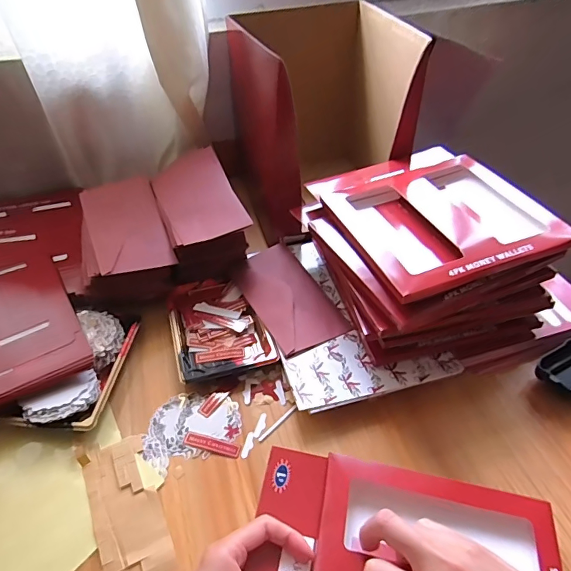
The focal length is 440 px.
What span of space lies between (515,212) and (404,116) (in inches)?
7.33

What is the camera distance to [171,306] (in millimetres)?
559

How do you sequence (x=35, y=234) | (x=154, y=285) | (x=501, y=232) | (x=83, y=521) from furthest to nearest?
(x=35, y=234) → (x=154, y=285) → (x=501, y=232) → (x=83, y=521)

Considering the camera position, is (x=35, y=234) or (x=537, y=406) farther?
(x=35, y=234)

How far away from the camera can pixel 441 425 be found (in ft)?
1.475

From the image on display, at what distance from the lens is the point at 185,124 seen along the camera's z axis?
0.681 m

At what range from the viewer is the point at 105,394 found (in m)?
0.465

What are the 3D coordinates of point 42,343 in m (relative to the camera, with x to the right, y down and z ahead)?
(-0.277, 0.068, 0.484)

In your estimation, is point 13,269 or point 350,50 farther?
point 350,50

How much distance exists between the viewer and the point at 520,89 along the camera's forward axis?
1.338 meters

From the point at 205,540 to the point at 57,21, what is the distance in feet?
2.069

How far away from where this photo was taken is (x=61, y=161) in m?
0.735

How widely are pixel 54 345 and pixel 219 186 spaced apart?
289mm

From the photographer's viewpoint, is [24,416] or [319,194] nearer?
[24,416]

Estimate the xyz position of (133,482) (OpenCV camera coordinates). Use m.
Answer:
(-0.148, 0.192, 0.402)

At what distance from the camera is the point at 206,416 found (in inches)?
18.02

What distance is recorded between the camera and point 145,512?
38.2 centimetres

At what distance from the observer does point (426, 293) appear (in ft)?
1.354

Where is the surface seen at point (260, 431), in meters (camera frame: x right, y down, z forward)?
(-0.027, 0.154, 0.446)

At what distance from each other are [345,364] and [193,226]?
0.257 meters

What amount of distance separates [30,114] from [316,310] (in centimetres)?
52.8

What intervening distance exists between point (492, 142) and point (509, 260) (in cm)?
121.1

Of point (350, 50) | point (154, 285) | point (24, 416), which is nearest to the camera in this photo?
point (24, 416)
